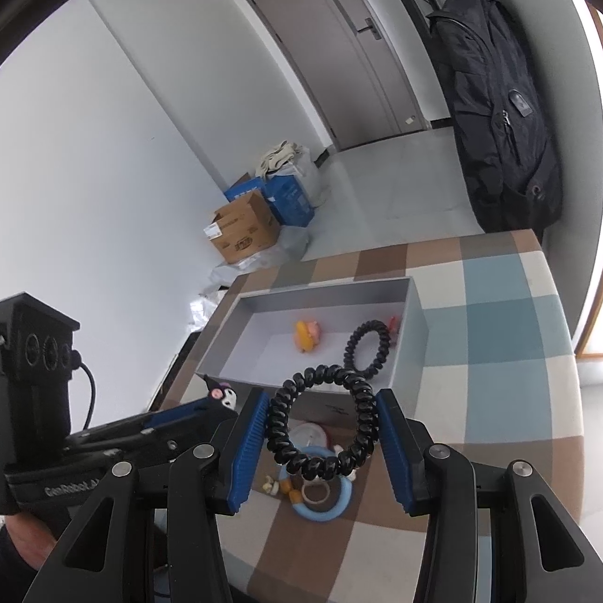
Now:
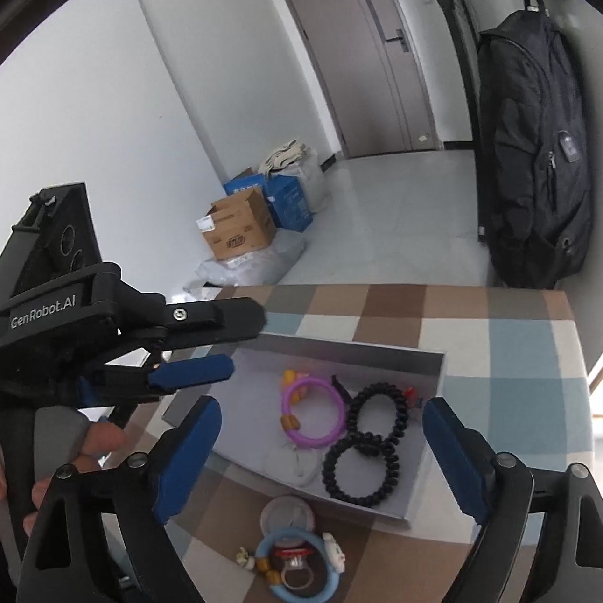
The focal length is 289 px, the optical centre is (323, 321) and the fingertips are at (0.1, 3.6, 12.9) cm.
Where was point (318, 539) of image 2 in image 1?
[331, 454]
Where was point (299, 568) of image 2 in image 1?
[317, 483]
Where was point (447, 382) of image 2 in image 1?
[427, 314]
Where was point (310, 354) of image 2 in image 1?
[312, 305]
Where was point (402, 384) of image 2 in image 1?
[385, 316]
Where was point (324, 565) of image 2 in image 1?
[338, 477]
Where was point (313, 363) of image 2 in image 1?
[316, 312]
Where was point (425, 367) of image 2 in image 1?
[399, 294]
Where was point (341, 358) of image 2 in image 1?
[335, 302]
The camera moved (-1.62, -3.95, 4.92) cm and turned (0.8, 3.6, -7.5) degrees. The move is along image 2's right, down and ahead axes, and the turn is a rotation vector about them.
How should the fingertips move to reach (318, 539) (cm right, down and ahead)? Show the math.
Match in image 1: (331, 454)
Lens distortion: too large to triangulate
Depth by eye ~ 14.1 cm
Right of the camera ~ -0.3 cm
Down from the camera ~ 13.5 cm
Offset = (right, down, depth) - fingertips = (-0.3, 13.5, 14.1) - (0.1, 3.6, 12.9) = (-0.4, 9.9, 1.2) cm
Between the fingers? no
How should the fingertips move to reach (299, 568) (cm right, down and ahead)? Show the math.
Match in image 1: (317, 483)
Lens distortion: too large to triangulate
Depth by eye ~ 12.9 cm
Right of the camera ~ -1.4 cm
Down from the camera ~ 15.3 cm
Offset = (right, down, depth) - fingertips = (-1.4, 15.3, 12.9) - (0.1, 3.6, 12.9) = (-1.5, 11.7, 0.0) cm
Between the fingers? no
